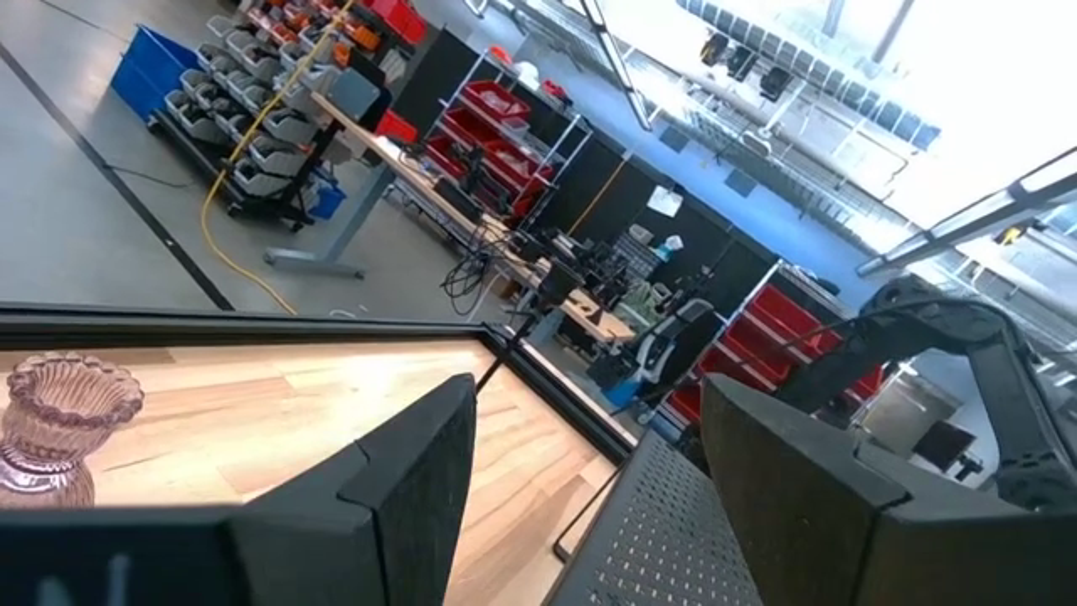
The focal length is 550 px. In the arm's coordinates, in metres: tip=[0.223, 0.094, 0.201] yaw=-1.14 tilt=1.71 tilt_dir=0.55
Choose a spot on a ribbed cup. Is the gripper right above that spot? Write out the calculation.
Ribbed cup: pixel (61, 428)
Where the gripper would land: below the image
Error right in the image ≈ -0.116 m
Error up in the image ≈ 0.069 m
Image right, in the arm's axes = (cos(yaw), sin(yaw)) = (cos(-1.14), sin(-1.14)) = (0.418, -0.909)
Image up, in the arm's axes = (-sin(yaw), cos(yaw)) = (0.909, 0.418)
Move = error right * image right + error up * image up = -0.116 * (0.418, -0.909) + 0.069 * (0.909, 0.418) = (0.014, 0.134) m
Goal = tip + move = (0.223, 0.094) + (0.014, 0.134) = (0.237, 0.228) m
Length of the move = sqrt(0.014^2 + 0.134^2) = 0.135 m
Lined up (within 0.02 m)? 0.135 >= 0.02, so no
